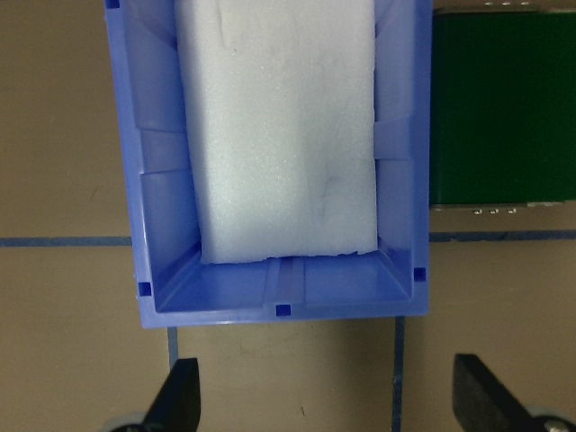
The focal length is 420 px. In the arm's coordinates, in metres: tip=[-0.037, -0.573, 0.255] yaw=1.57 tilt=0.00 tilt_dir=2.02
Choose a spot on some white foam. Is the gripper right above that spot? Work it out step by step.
White foam: pixel (279, 71)
Going straight down, the gripper lands at: (304, 251)
Offset right in the image ≈ -0.019 m
Offset up in the image ≈ 0.163 m
Image right, in the arm's axes = (cos(yaw), sin(yaw)) = (cos(1.57), sin(1.57)) = (0.001, 1.000)
Image up, in the arm's axes = (-sin(yaw), cos(yaw)) = (-1.000, 0.001)
Move = offset right × image right + offset up × image up = -0.019 × (0.001, 1.000) + 0.163 × (-1.000, 0.001) = (-0.163, -0.019) m
Target = tip + move = (-0.037, -0.573) + (-0.163, -0.019) = (-0.200, -0.592) m
Length of the move = √((-0.163)² + (-0.019)²) = 0.164 m
Lined up (within 0.02 m)? 0.164 ≥ 0.02, so no
